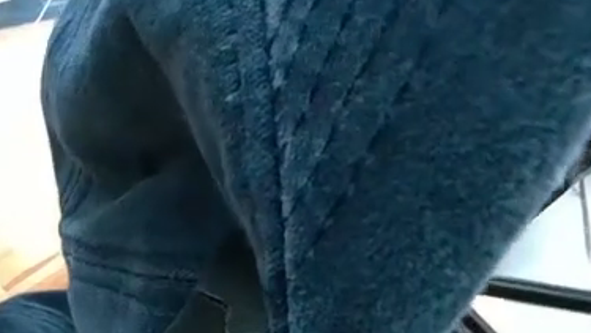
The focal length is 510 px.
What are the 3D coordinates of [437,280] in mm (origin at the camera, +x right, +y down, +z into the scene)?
(18, 14, 65)

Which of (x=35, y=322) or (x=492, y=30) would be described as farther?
(x=35, y=322)

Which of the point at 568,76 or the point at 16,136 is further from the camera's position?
the point at 16,136

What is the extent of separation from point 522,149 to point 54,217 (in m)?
0.448

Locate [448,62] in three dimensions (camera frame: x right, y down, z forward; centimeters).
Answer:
(1.9, -1.3, 6.6)

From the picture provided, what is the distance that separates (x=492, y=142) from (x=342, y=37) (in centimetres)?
2.4

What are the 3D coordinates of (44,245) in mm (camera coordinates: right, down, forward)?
(-212, 66, 416)

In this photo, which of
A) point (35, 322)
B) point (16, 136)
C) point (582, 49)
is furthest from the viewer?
point (16, 136)

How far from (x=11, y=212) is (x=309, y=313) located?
421 mm

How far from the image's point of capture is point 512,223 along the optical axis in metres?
0.064

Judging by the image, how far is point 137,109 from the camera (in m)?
0.112

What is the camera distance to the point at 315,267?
2.68 inches

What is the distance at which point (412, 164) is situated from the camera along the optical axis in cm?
6.6

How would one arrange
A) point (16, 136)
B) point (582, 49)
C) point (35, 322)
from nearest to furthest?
point (582, 49) → point (35, 322) → point (16, 136)

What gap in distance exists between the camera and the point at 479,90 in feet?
0.212

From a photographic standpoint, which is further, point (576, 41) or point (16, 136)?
point (16, 136)

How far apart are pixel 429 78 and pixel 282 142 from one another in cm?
2.2

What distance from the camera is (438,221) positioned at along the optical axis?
0.065m

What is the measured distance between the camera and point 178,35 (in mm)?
89

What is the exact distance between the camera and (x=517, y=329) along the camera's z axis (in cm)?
71.5

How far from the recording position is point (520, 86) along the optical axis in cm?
6.3
